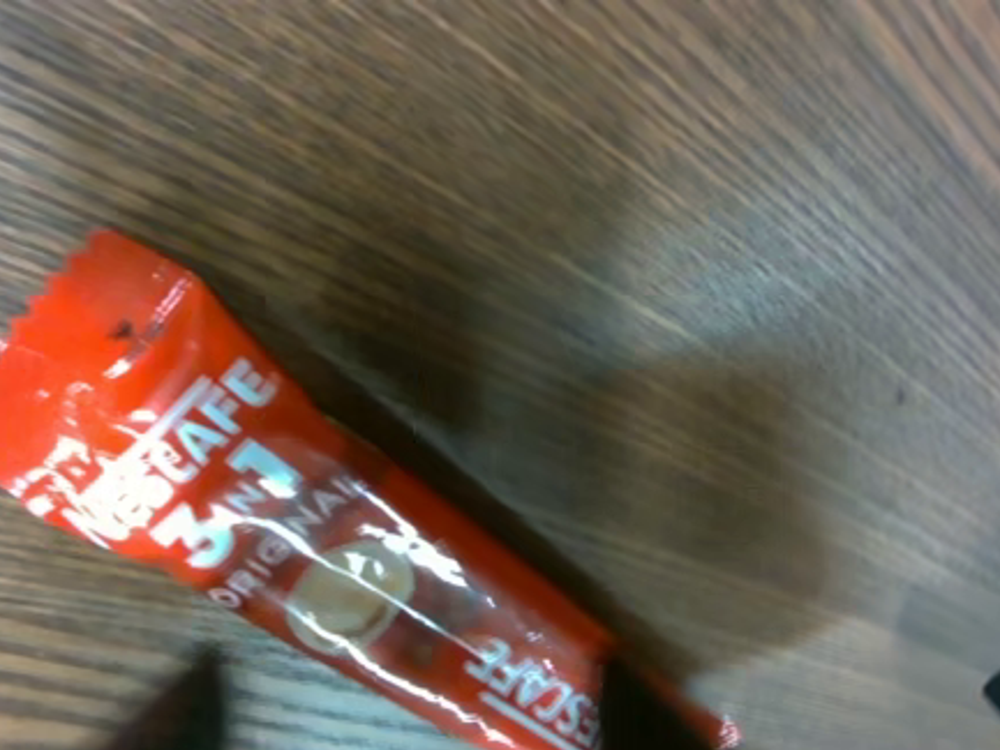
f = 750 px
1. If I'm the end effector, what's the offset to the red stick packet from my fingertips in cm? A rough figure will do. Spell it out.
Three centimetres to the left, four centimetres up, zero centimetres forward.
